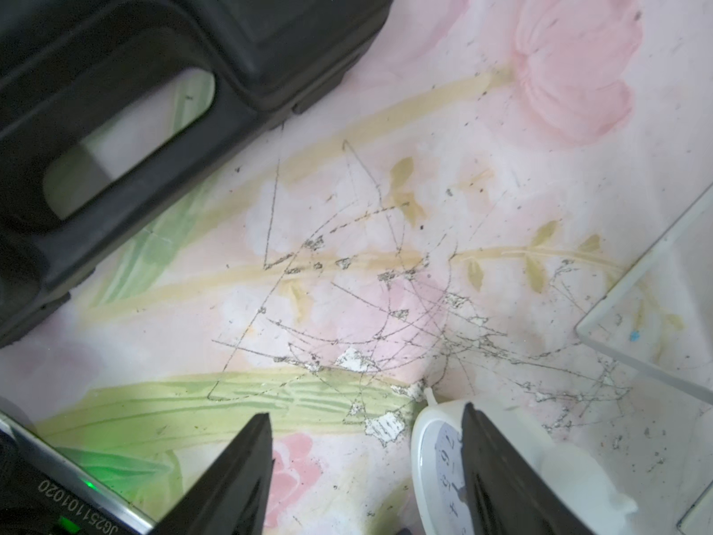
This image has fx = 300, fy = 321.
Who's farther from the camera here, point (640,448) or point (318,310)?
[A] point (318,310)
[B] point (640,448)

[B]

Who's farther from the camera here, point (514,265) or point (248,457)?
[A] point (248,457)
[B] point (514,265)

[B]

Who's farther from the camera here, point (252,270) or point (346,430)?
[A] point (346,430)
[B] point (252,270)

[A]

How far is point (479,429) from me, looking through this camera?
[A] 85 mm
[B] 173 mm

[A]

Quick check: how far is point (346,430) from point (252,270)?
[A] 199 mm
[B] 111 mm

[B]

How far is it from point (479,429) over to point (318,310)?
[A] 71 mm
[B] 109 mm

[B]

How distant is point (248,457) from point (514,265)?
[A] 190 mm
[B] 112 mm

[A]

